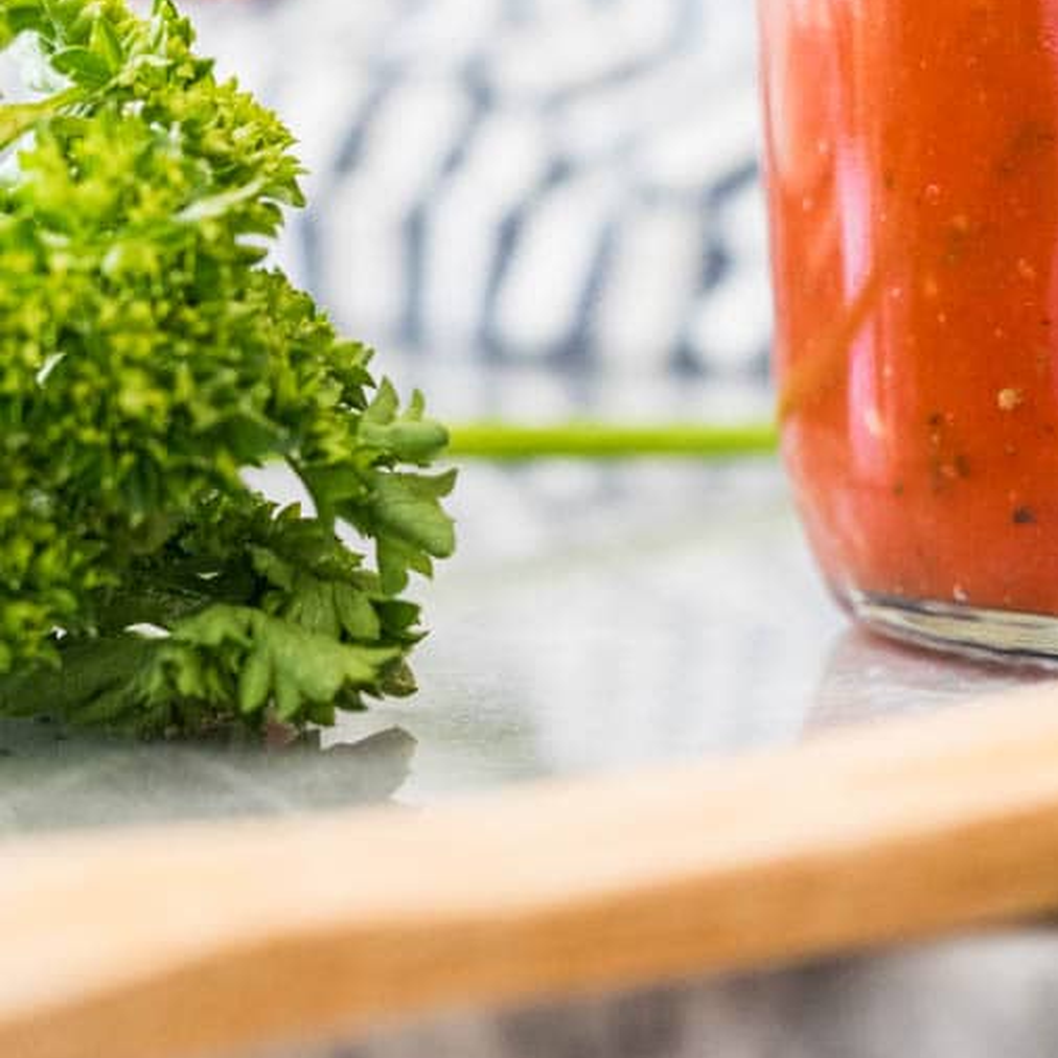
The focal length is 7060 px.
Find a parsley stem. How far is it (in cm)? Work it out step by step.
Position in the image: (607, 442)
Endpoints: (446, 446), (772, 442)
Apparent size = √((772 - 446)² + (446 - 442)²) = 326 px
True size ≈ 2.4 cm
Distance from the camera = focal length × true size / apparent size = 7060 × 2.4 / 326 = 52.0 cm
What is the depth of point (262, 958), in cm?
35.9
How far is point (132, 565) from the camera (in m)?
0.429
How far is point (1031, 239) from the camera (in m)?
0.447
